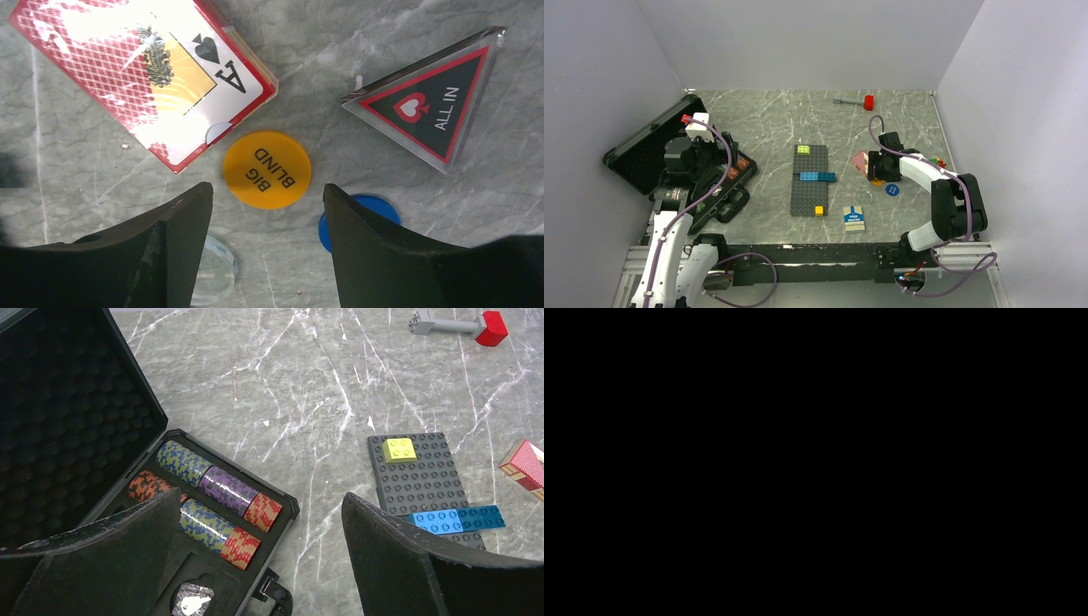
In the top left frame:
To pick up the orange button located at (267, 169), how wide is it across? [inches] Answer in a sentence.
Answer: To fit around the orange button located at (267, 169), the fingers should spread 1.9 in.
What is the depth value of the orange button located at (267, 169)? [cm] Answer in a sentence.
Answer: The orange button located at (267, 169) sits 15.2 cm from the camera.
